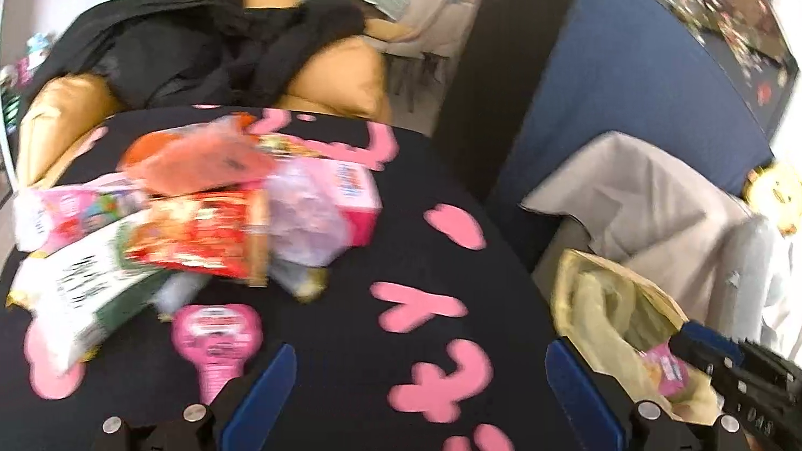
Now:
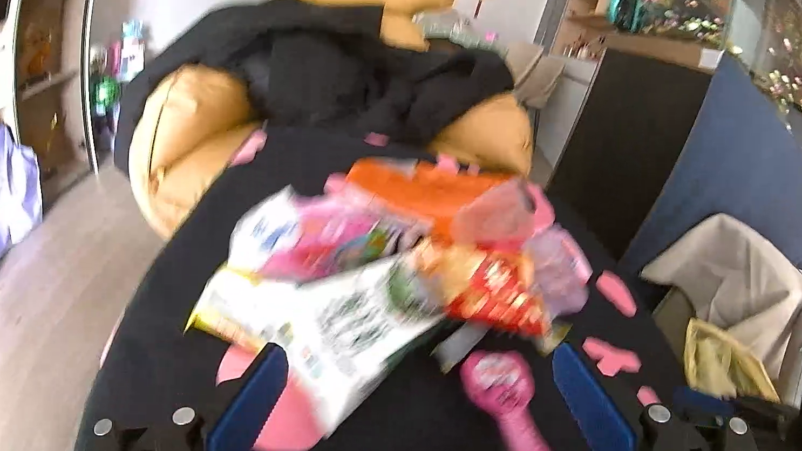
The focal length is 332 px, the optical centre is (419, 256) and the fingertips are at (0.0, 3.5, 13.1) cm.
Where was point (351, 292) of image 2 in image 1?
[83, 254]
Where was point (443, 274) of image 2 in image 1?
[158, 227]
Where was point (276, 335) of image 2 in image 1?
[37, 302]
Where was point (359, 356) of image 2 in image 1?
[79, 310]
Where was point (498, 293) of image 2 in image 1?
[204, 238]
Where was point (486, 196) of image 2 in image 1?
[178, 141]
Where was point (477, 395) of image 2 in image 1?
[185, 345]
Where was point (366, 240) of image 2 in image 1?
[101, 205]
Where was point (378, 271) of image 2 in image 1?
[109, 232]
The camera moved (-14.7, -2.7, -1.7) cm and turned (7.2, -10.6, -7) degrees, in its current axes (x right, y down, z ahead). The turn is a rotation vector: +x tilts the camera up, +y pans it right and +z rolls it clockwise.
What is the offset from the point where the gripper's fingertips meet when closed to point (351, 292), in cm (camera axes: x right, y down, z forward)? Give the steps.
In image 1: (83, 254)
Lens distortion: too large to triangulate
Depth by eye ≈ 18.0 cm
Right of the camera = (x - centre x) · depth / focal length = (351 - 419) · 18.0 / 332 = -3.7 cm
Down from the camera = (y - centre y) · depth / focal length = (292 - 256) · 18.0 / 332 = 2.0 cm
From the fingertips = (right, down, depth) - fingertips = (-3.7, 2.0, 18.0) - (0.0, 3.5, 13.1) = (-3.7, -1.5, 4.9) cm
Would closing now pinch that exact spot? no
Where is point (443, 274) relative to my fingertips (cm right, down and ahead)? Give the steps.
In image 1: (158, 227)
Lens distortion: too large to triangulate
Depth by eye ≈ 21.1 cm
Right of the camera = (x - centre x) · depth / focal length = (443 - 419) · 21.1 / 332 = 1.5 cm
Down from the camera = (y - centre y) · depth / focal length = (274 - 256) · 21.1 / 332 = 1.1 cm
From the fingertips = (right, down, depth) - fingertips = (1.5, 1.1, 21.1) - (0.0, 3.5, 13.1) = (1.5, -2.4, 8.0) cm
Would closing now pinch that exact spot? no
